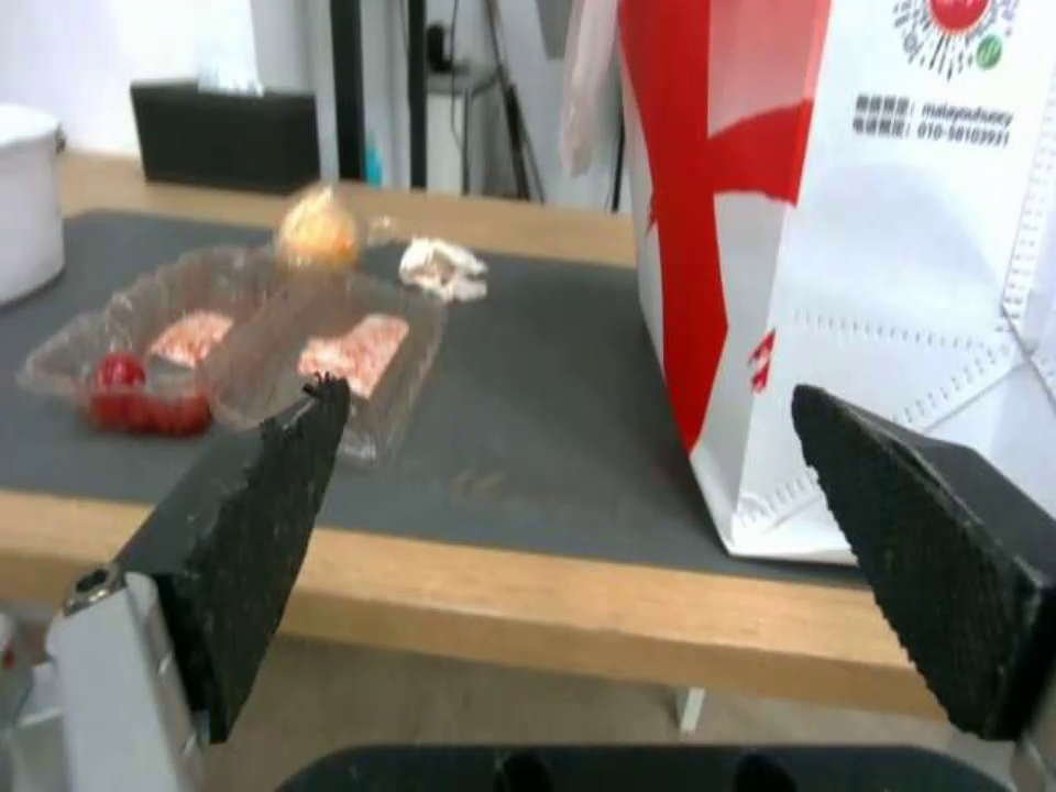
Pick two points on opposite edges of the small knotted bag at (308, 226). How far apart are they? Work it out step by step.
Physical span ≈ 7.4 cm
Opposite edges: (278, 226), (359, 226)
Span in the image = 359 - 278 = 81 px
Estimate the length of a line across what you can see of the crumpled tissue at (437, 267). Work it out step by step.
Physical span ≈ 8.6 cm
Opposite edges: (403, 252), (486, 288)
Span in the image = sqrt((486 - 403)^2 + (288 - 252)^2) = 90 px
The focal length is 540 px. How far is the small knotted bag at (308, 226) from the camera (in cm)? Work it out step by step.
Distance = focal length * physical span / span in the image = 540 * 7.4 / 81 = 49.3 cm
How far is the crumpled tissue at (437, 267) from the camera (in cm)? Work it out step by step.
Distance = focal length * physical span / span in the image = 540 * 8.6 / 90 = 51.6 cm
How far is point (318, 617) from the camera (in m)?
0.257
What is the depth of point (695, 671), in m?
0.254
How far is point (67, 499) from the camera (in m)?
0.270
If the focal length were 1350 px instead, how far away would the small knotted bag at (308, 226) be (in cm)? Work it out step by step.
Distance = focal length * physical span / span in the image = 1350 * 7.4 / 81 = 123.3 cm
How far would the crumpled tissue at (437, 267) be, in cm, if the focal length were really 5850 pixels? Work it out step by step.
Distance = focal length * physical span / span in the image = 5850 * 8.6 / 90 = 559.0 cm
